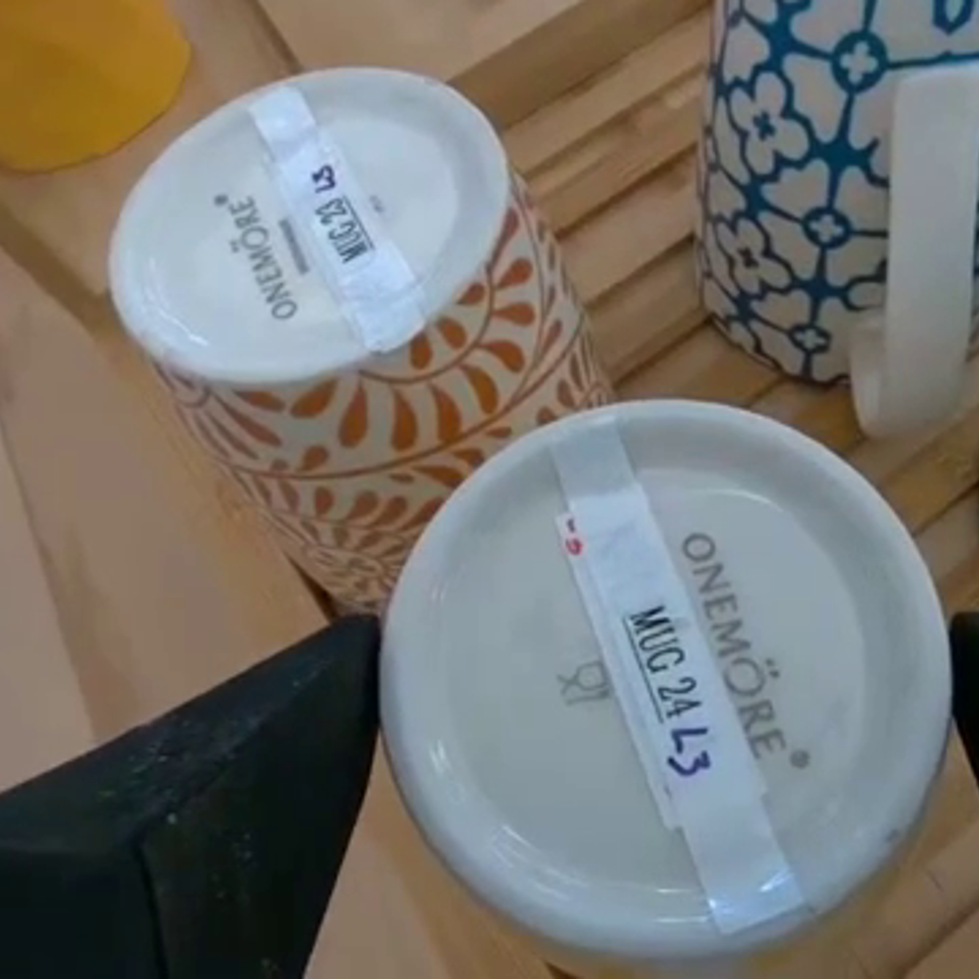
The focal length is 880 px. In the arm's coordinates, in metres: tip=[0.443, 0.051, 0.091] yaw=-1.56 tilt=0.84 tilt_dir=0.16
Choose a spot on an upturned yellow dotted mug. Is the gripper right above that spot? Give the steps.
Upturned yellow dotted mug: at (664, 667)
Spot straight below the gripper: (677, 643)
Error right in the image: about -0.001 m
Error up in the image: about -0.006 m
Image right, in the arm's axes = (cos(yaw), sin(yaw)) = (cos(-1.56), sin(-1.56)) = (0.011, -1.000)
Image up, in the arm's axes = (-sin(yaw), cos(yaw)) = (1.000, 0.011)
Move = error right * image right + error up * image up = -0.001 * (0.011, -1.000) + (-0.006) * (1.000, 0.011) = (-0.006, 0.001) m
Goal = tip + move = (0.443, 0.051) + (-0.006, 0.001) = (0.437, 0.052) m
Length of the move = sqrt((-0.006)^2 + 0.001^2) = 0.006 m
Lined up (within 0.02 m)? 0.006 < 0.02, so yes
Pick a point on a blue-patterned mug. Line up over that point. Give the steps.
Blue-patterned mug: at (885, 137)
Spot straight below the gripper: (677, 643)
Error right in the image: about 0.041 m
Error up in the image: about 0.103 m
Image right, in the arm's axes = (cos(yaw), sin(yaw)) = (cos(-1.56), sin(-1.56)) = (0.011, -1.000)
Image up, in the arm's axes = (-sin(yaw), cos(yaw)) = (1.000, 0.011)
Move = error right * image right + error up * image up = 0.041 * (0.011, -1.000) + 0.103 * (1.000, 0.011) = (0.103, -0.040) m
Goal = tip + move = (0.443, 0.051) + (0.103, -0.040) = (0.546, 0.011) m
Length of the move = sqrt(0.103^2 + (-0.040)^2) = 0.110 m
Lined up before moving (within 0.02 m)? 0.110 >= 0.02, so no
